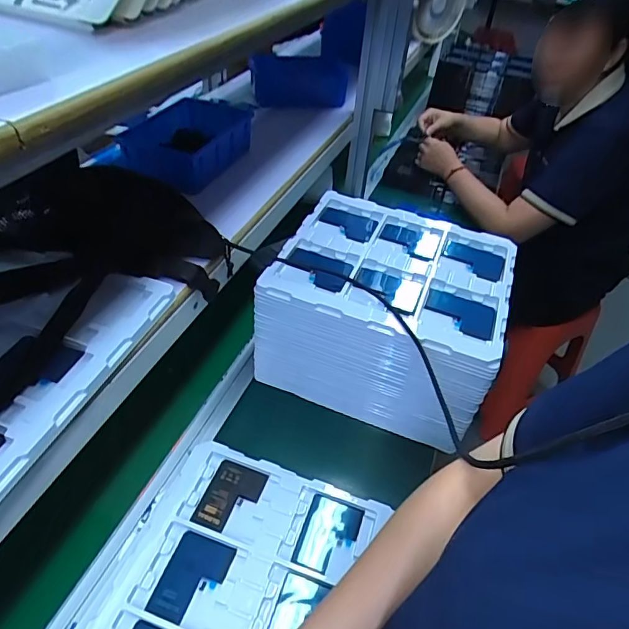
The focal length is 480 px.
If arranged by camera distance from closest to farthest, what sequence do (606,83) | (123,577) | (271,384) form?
(123,577) → (271,384) → (606,83)

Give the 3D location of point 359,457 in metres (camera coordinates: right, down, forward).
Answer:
(0.066, 0.211, 0.714)

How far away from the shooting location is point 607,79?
3.167 ft

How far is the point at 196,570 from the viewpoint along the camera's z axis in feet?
1.789

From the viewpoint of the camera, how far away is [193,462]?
24.99 inches

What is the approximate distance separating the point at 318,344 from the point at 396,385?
0.118 meters

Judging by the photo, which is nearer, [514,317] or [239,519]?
[239,519]

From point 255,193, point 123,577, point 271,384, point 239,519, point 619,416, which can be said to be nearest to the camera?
point 619,416

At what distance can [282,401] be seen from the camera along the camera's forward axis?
2.446 ft

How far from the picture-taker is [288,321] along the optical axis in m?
0.649

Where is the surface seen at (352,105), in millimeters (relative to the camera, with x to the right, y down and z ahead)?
(80, -437, 1017)

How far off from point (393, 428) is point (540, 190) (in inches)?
25.87

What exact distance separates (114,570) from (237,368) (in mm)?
303

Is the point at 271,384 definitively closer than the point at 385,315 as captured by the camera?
No

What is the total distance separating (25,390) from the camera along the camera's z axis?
43.5cm

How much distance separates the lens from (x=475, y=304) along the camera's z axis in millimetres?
645

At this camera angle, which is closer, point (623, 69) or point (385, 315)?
point (385, 315)

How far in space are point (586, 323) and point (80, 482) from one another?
123.3 cm

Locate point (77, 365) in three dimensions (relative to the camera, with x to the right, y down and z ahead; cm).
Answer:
(-22.4, 4.8, 45.8)

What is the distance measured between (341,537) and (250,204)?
2.996 feet

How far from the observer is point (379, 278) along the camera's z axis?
67.8 centimetres

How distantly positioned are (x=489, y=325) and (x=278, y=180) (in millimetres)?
778

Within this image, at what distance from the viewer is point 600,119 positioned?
1.006 metres
